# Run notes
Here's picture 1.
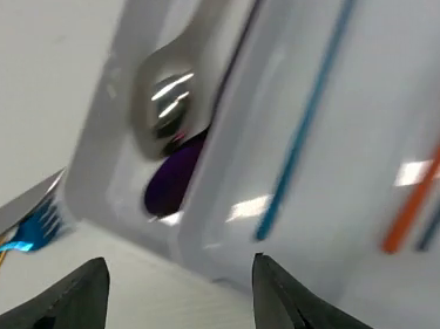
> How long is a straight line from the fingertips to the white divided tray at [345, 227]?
0.109 m
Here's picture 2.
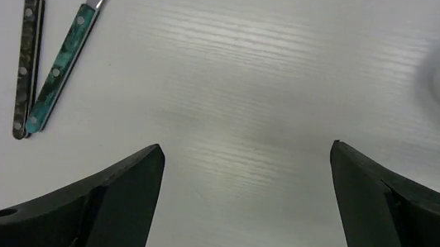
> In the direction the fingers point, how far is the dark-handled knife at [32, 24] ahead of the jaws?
0.131 m
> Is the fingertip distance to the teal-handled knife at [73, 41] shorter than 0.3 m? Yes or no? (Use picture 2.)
yes
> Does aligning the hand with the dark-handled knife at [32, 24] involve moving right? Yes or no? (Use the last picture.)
no
